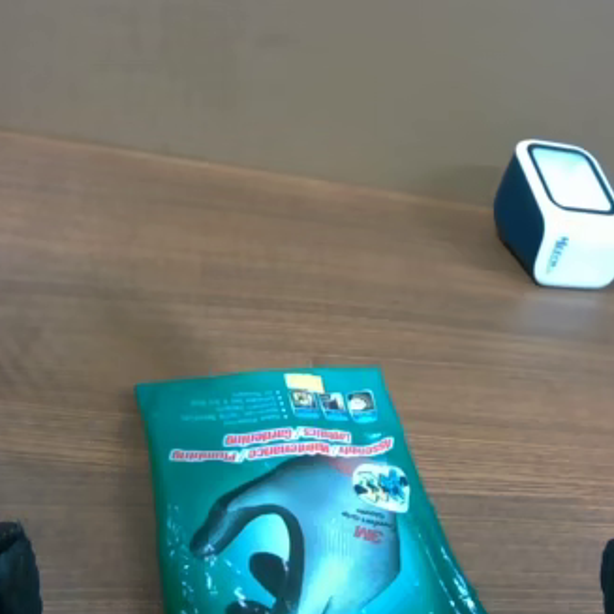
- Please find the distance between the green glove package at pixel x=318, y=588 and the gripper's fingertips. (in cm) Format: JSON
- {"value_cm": 16.4}
